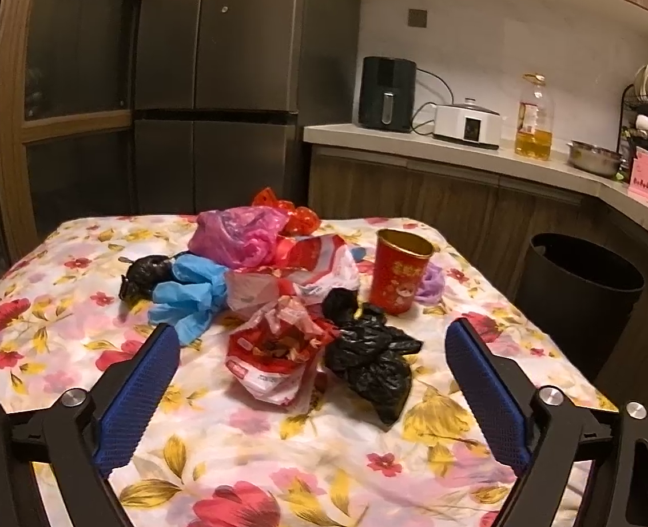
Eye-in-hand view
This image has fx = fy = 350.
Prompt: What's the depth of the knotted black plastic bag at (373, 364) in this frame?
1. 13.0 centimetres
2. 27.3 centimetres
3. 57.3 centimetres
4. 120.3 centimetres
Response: 2

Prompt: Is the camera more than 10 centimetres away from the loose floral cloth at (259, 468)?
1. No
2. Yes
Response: 2

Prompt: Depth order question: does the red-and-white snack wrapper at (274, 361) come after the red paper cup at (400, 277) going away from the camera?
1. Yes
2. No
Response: 2

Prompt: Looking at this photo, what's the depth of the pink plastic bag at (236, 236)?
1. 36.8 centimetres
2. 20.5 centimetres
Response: 1

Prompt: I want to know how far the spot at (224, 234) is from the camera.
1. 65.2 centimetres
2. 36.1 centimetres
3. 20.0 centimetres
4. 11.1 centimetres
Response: 2

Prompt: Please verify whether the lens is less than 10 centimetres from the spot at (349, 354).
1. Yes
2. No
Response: 2

